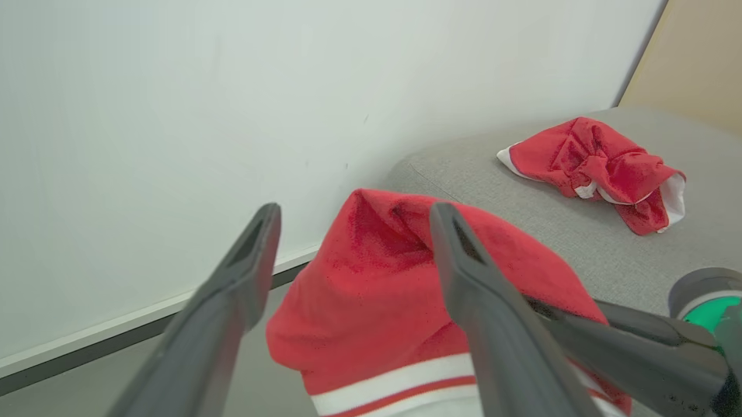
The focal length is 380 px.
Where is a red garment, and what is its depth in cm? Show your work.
Pixel: (580, 158)
Opposite edges: (584, 198), (617, 132)
Span in pixels = sqrt((617 - 584)**2 + (198 - 132)**2) = 74 px
Actual span ~ 10.6 cm
Depth = focal length * actual span / span in pixels = 380 * 10.6 / 74 = 54.4 cm
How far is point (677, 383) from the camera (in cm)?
13.3
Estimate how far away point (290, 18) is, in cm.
53.1
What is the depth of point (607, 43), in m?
1.149
